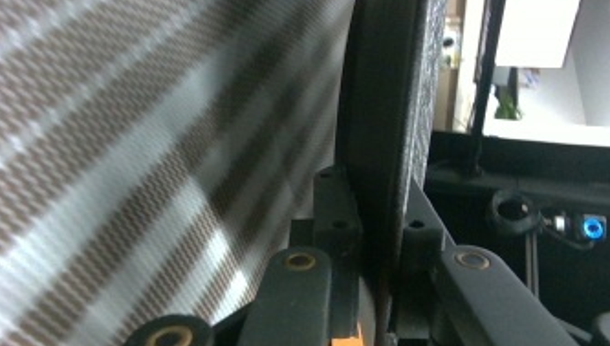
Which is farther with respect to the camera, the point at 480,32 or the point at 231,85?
the point at 480,32

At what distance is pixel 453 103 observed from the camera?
175.9 centimetres

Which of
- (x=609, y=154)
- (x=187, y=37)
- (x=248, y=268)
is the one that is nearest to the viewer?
(x=187, y=37)

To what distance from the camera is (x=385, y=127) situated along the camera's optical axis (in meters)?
0.080

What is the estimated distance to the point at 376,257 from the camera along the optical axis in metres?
0.083

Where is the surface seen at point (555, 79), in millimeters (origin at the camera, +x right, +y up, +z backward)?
(2275, 848, -3452)

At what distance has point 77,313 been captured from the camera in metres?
0.081

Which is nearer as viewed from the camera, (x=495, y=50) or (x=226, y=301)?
(x=226, y=301)

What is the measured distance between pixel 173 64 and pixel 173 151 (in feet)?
0.069

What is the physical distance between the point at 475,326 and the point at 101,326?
76 millimetres

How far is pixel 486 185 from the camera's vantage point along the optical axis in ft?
4.703

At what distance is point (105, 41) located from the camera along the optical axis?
79 millimetres

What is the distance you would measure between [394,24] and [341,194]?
1.60 inches

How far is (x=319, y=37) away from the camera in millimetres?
186

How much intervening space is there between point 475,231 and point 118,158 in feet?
5.124

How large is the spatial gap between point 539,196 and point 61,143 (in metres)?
1.608

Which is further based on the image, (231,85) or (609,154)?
(609,154)

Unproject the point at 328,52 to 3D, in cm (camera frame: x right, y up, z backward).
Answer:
(1.2, 6.1, -19.9)

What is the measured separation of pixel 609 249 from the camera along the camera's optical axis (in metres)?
1.317

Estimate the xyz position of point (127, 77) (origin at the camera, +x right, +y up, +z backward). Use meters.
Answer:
(-0.037, 0.020, -0.085)

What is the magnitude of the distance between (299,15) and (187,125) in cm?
8.1

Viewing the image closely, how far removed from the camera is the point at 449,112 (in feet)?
5.896

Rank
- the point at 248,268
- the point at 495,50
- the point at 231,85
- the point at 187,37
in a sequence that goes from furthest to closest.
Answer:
1. the point at 495,50
2. the point at 248,268
3. the point at 231,85
4. the point at 187,37
